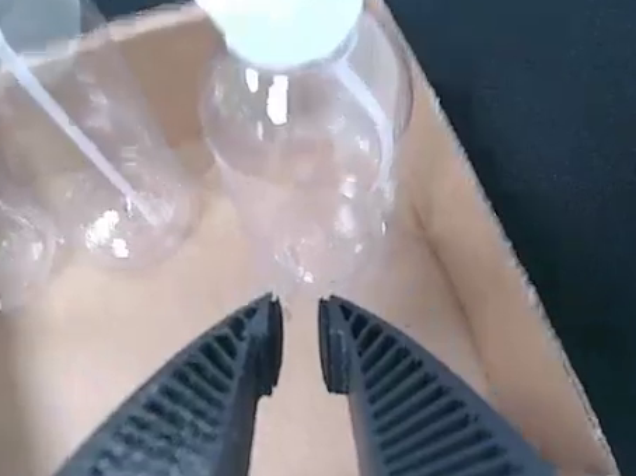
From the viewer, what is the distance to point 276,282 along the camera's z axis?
0.640ft

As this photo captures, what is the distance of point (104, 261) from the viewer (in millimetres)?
200

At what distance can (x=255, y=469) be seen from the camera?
179 millimetres

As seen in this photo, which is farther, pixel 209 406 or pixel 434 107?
pixel 434 107

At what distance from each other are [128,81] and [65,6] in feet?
0.14

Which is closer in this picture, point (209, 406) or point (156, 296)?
point (209, 406)

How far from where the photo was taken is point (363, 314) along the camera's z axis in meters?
0.12

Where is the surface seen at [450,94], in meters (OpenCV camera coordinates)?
(0.046, -0.050, 0.220)

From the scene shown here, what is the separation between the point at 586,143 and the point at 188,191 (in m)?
0.13

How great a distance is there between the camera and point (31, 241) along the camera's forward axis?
200 millimetres

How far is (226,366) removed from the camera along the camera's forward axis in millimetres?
109

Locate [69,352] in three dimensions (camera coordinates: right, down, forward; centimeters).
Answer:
(-7.3, 3.4, 19.3)

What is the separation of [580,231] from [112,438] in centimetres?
15.9

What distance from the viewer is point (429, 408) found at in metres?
0.10

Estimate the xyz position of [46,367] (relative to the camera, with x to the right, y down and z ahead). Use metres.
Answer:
(-0.079, 0.038, 0.191)

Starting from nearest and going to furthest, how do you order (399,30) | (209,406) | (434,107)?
(209,406) → (434,107) → (399,30)

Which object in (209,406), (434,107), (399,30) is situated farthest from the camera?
(399,30)

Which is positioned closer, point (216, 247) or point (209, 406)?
point (209, 406)

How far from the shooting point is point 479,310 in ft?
0.57

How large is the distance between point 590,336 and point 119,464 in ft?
0.48

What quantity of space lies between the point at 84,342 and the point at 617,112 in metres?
0.19

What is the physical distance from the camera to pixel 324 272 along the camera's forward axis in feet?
0.63

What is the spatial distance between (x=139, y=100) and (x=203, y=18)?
31mm
